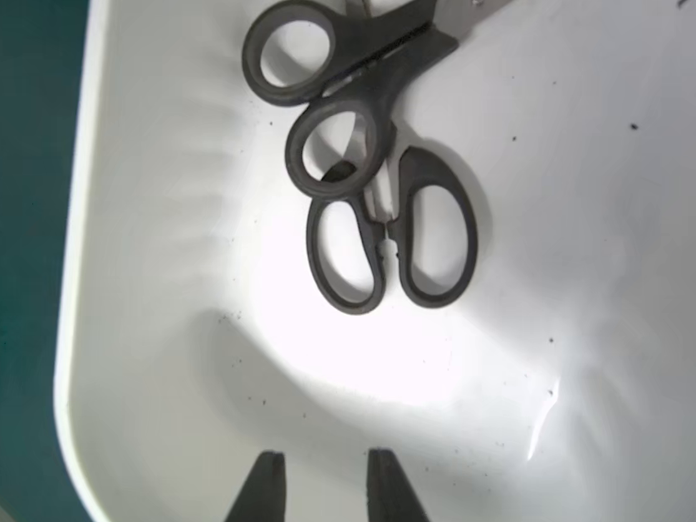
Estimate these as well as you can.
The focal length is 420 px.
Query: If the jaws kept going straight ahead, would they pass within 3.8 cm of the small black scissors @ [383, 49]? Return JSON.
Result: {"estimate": false}
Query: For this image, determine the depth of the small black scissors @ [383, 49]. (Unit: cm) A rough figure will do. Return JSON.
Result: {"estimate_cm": 14}
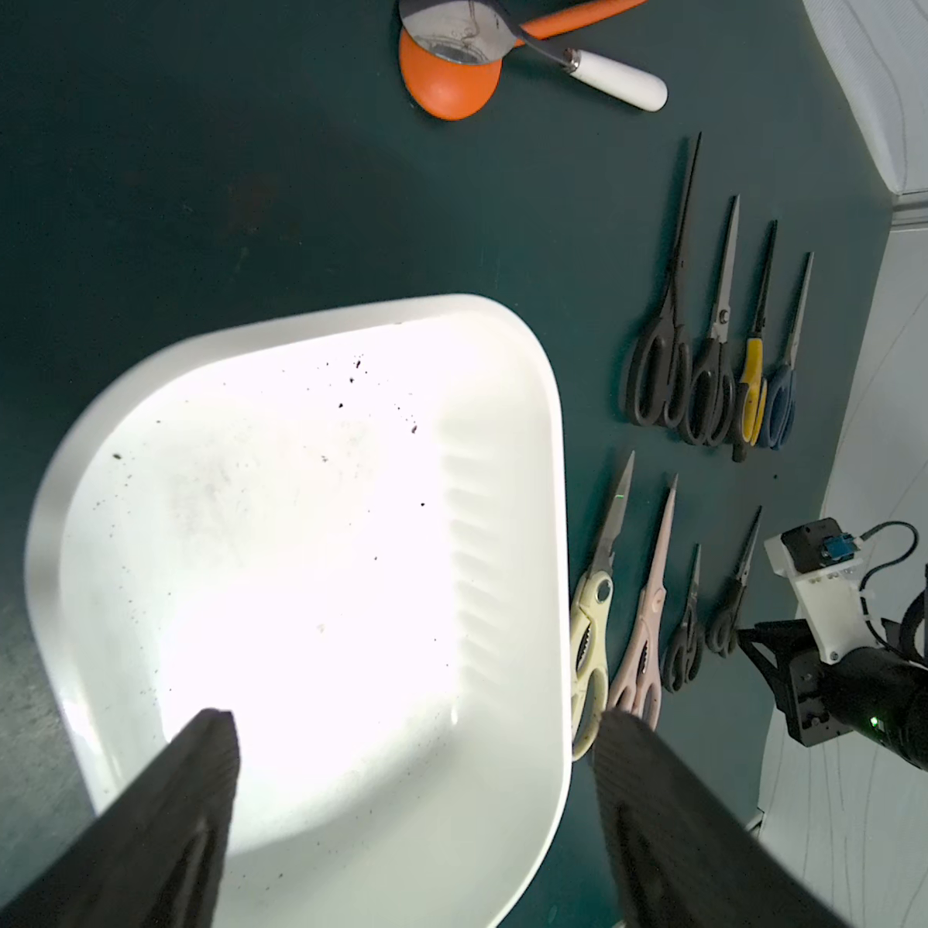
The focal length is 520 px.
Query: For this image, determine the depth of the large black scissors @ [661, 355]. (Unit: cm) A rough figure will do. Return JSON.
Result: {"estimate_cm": 32}
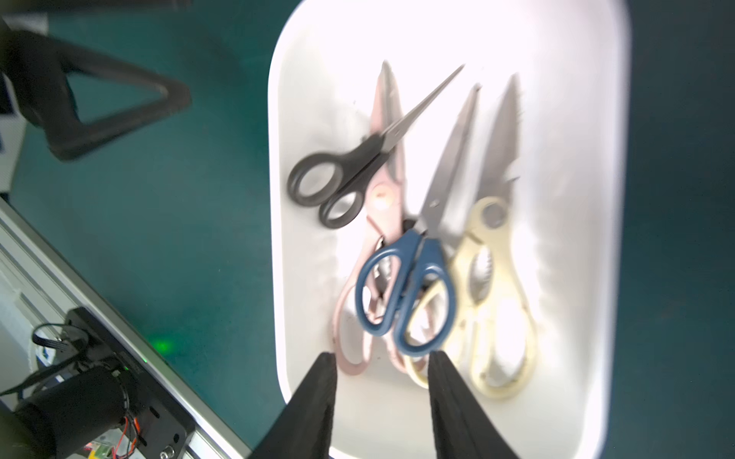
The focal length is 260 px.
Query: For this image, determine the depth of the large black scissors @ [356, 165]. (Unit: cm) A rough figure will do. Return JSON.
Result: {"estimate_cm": 17}
